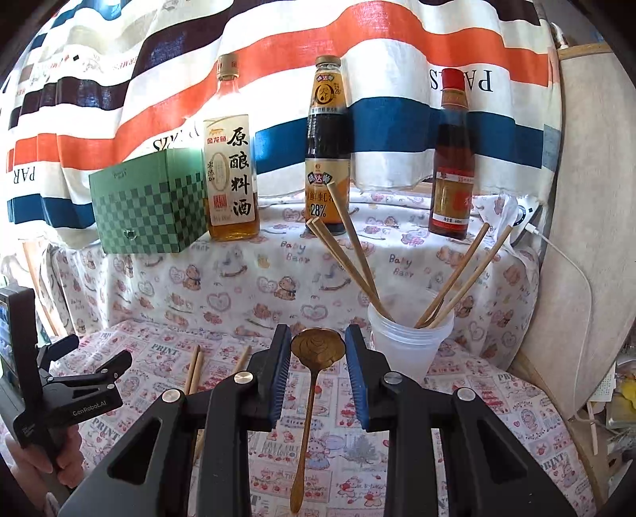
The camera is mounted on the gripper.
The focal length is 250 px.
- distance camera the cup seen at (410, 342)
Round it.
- about 21 cm
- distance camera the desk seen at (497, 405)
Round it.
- about 21 cm
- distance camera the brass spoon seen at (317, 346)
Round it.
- about 12 cm
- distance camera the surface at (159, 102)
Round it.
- about 26 cm
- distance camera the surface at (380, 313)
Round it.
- about 24 cm
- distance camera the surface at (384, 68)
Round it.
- about 19 cm
